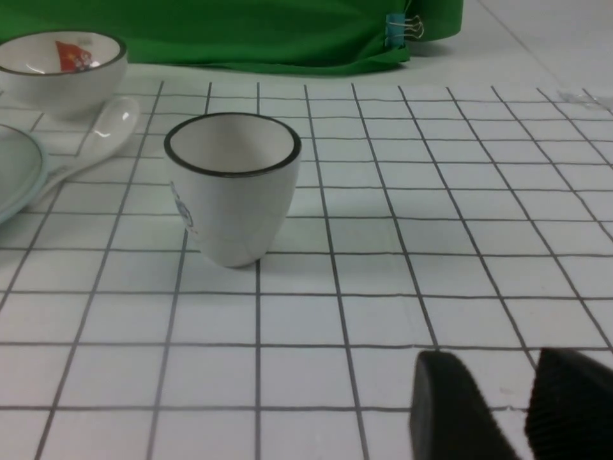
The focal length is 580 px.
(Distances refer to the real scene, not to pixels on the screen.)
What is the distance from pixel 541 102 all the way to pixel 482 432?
0.536m

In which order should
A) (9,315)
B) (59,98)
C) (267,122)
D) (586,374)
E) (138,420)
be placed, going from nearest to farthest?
(586,374) < (138,420) < (9,315) < (267,122) < (59,98)

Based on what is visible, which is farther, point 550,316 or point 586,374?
point 550,316

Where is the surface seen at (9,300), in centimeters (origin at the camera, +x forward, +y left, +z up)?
(31.7, 16.5, -3.9)

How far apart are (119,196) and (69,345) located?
0.136 m

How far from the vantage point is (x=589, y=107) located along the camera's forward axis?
558 millimetres

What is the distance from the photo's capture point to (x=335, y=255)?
0.364 meters

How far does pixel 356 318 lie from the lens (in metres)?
0.321

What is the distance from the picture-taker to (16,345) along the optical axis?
11.51 inches

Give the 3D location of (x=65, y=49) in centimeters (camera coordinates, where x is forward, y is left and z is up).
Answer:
(51.4, 21.4, 16.0)

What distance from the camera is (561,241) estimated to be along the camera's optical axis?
38.9 centimetres

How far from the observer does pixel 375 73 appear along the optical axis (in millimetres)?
599

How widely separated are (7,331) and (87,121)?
235mm

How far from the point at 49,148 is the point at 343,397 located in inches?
12.30

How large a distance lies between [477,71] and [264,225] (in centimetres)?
38.5

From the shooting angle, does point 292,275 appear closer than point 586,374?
No

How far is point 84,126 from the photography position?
0.478 metres

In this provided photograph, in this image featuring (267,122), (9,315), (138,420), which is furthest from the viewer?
(267,122)

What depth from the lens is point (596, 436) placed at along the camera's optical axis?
0.087m

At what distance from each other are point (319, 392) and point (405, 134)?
28.0 centimetres

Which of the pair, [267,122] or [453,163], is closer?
[267,122]

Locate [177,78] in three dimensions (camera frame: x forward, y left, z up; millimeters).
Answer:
(567, 127, 148)

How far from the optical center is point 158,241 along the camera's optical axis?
1.198ft
